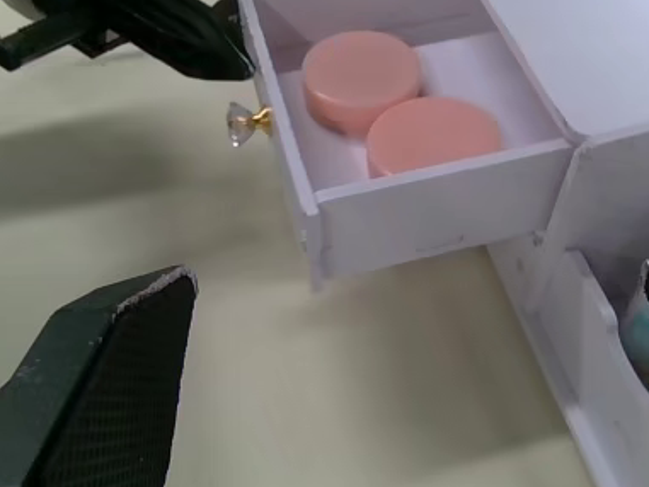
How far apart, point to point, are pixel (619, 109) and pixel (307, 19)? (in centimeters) The actual distance between pixel (619, 109) and pixel (307, 19) is close to 15.7 cm.
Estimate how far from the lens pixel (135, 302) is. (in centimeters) The distance from the camera to pixel (135, 302) is 8.3 cm.
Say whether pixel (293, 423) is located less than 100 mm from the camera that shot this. Nope.
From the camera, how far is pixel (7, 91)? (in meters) From the viewpoint of this photo, pixel (7, 91) is 0.437 m away.
